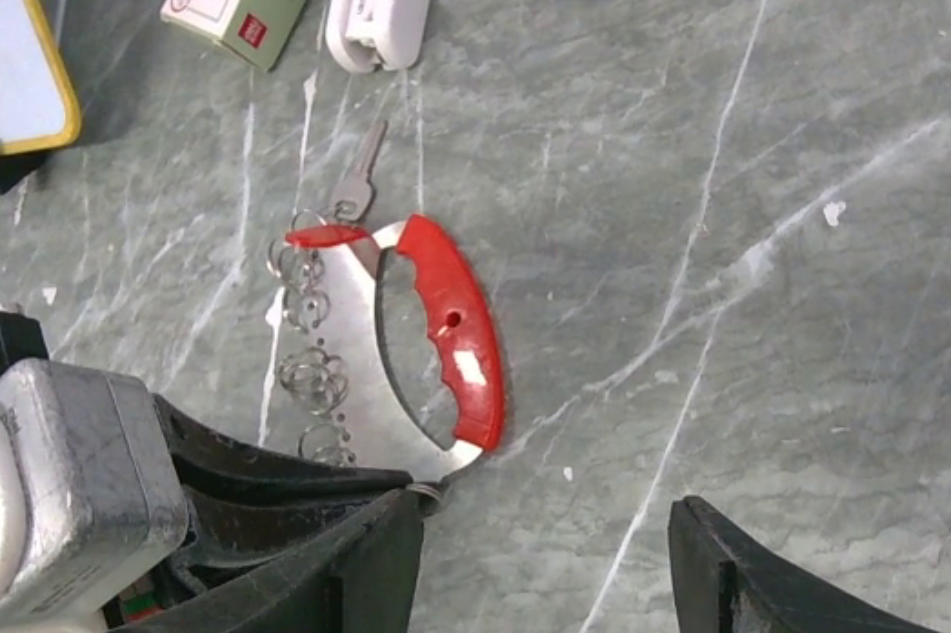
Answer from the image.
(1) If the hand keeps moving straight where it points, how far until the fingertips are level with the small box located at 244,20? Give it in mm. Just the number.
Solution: 301
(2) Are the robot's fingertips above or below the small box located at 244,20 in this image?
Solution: below
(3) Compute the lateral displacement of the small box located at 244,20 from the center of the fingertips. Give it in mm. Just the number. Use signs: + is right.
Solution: -163
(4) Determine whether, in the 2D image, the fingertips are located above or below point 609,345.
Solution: below
